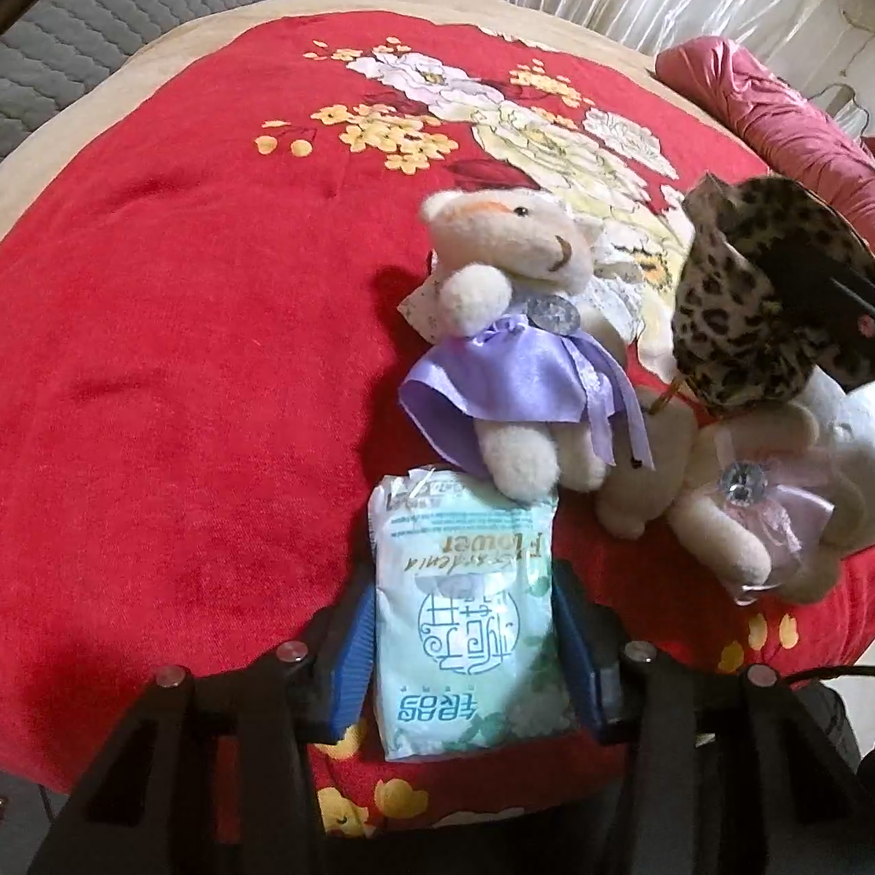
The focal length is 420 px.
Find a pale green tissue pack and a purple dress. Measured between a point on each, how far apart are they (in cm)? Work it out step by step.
Pale green tissue pack: pixel (466, 619), depth ~ 9.7 cm
Purple dress: pixel (521, 346), depth ~ 10.4 cm
Offset across the image ~ 6.9 cm
Depth offset = 10.4 - 9.7 = 0.7 cm
Total distance = sqrt(offset across the image**2 + depth offset**2) = sqrt(6.9**2 + 0.7**2) = 6.9 cm
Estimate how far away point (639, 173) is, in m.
0.28
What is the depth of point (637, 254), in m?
0.20
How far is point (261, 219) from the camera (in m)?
0.14
